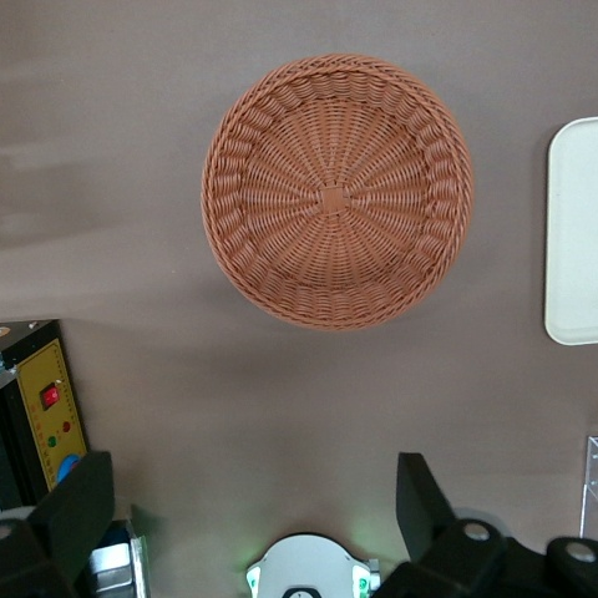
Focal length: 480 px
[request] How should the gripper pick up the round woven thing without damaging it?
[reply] Gently, by its rim
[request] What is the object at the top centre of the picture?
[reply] A round wicker basket
[request] Please tell me the depth of the basket at (338,189) as seen from the camera. Answer in cm.
[reply] 55.8 centimetres
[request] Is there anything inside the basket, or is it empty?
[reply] The basket is empty.
[request] hmm, the basket at (338,189)... left of my hand or right?
[reply] right
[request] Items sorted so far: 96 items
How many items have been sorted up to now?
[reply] 96 items
